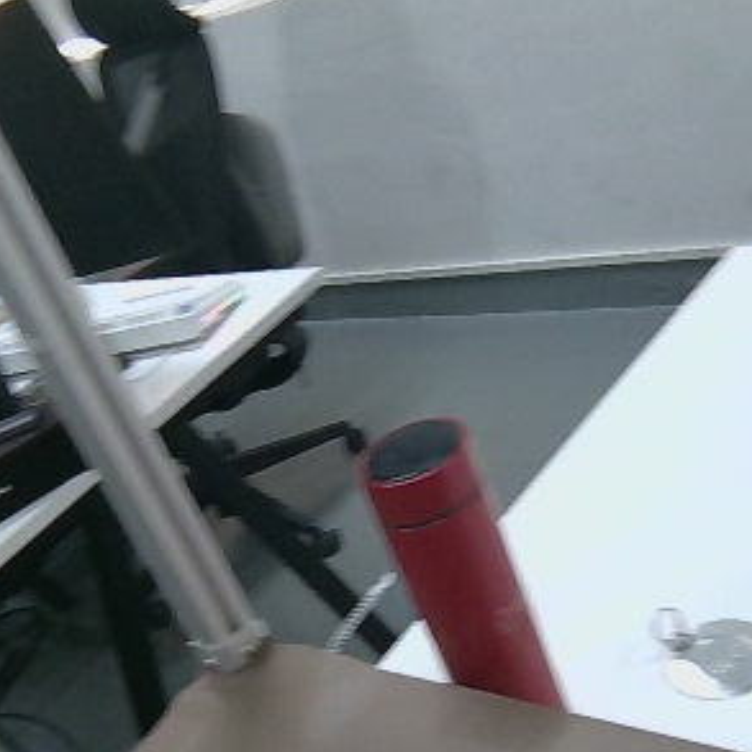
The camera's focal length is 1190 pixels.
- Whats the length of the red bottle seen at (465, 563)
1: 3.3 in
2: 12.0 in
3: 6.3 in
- 3: 6.3 in
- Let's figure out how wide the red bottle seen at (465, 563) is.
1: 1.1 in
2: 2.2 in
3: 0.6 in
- 2: 2.2 in
